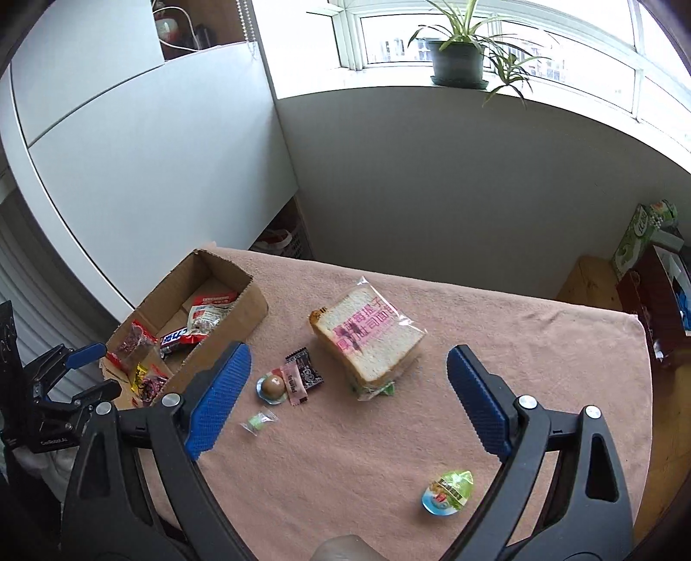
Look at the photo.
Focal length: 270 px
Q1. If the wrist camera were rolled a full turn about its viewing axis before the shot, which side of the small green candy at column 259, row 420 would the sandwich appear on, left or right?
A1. right

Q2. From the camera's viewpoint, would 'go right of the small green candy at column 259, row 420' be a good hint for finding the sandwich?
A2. yes

